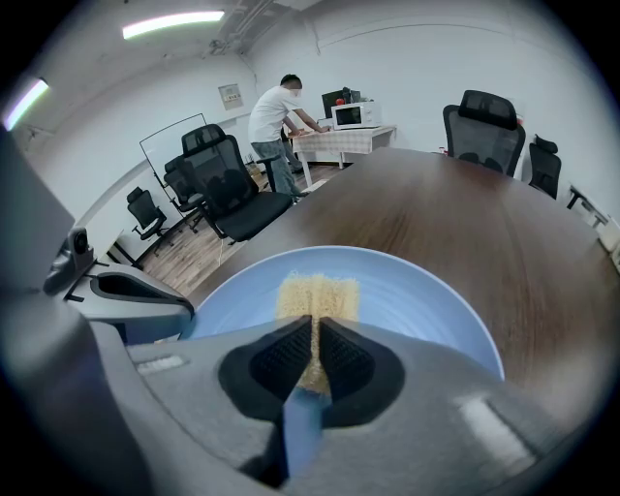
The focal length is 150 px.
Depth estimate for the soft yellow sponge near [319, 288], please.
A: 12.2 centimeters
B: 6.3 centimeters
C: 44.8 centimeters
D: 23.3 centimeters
A
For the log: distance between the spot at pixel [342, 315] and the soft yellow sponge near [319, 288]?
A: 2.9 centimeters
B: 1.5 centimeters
A
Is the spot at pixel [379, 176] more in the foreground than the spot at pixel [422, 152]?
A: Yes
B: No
A
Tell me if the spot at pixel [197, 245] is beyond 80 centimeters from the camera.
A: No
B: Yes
B
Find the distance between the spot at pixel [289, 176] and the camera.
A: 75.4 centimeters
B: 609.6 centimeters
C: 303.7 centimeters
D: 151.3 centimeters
D
